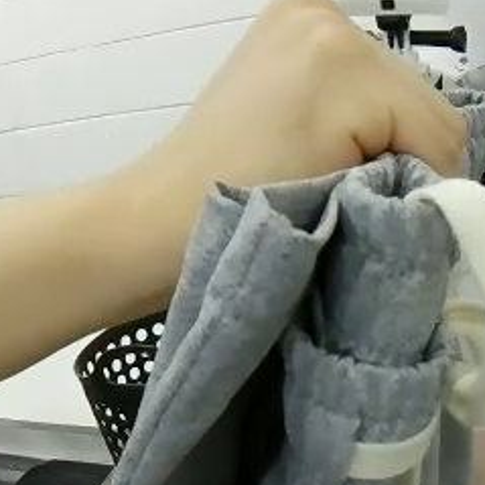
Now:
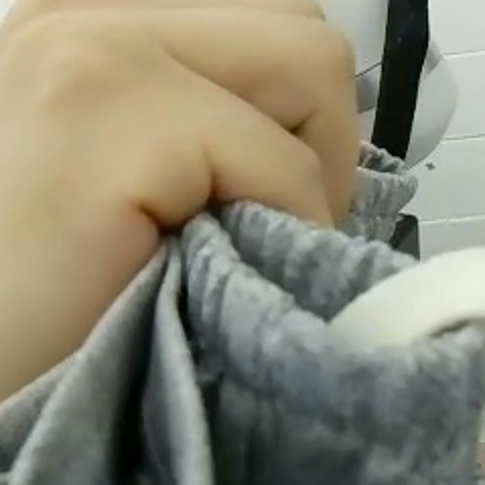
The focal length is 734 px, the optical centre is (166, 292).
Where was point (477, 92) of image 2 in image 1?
out of view
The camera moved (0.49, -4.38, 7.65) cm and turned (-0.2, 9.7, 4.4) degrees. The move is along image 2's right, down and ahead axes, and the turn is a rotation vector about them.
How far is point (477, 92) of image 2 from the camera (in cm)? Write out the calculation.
Match in image 1: out of view, so can't triangulate
Depth by eye ≈ 151.1 cm
